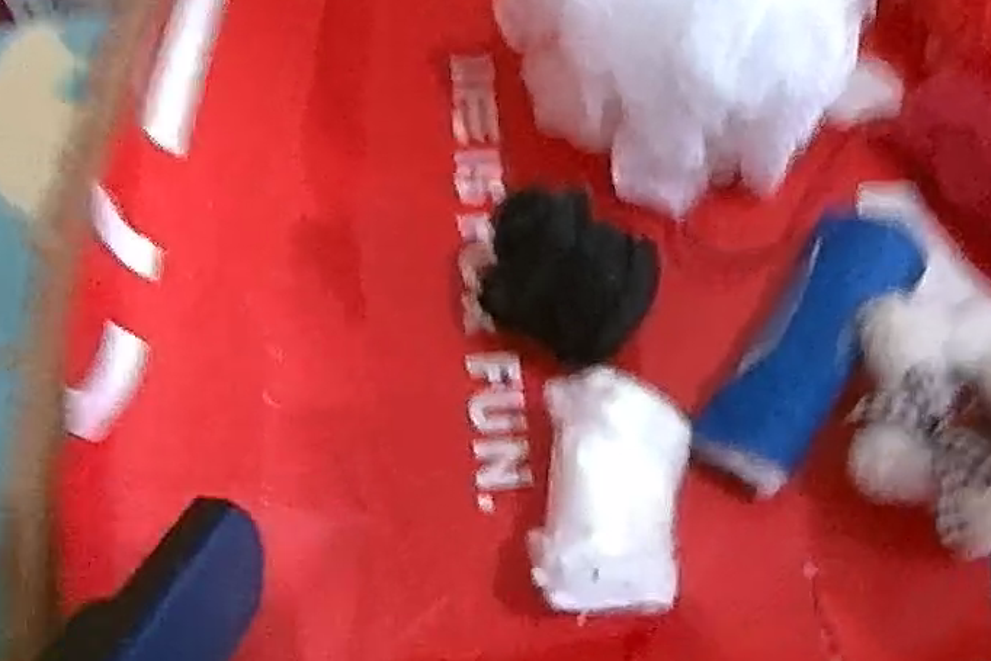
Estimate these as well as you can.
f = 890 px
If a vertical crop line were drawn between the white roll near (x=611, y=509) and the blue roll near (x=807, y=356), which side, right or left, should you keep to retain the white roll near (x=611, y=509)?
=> left
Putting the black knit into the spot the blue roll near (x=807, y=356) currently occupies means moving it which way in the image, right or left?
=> right
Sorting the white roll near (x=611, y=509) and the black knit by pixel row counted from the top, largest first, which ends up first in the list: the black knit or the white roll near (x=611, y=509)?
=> the white roll
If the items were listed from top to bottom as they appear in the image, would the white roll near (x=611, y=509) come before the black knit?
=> no
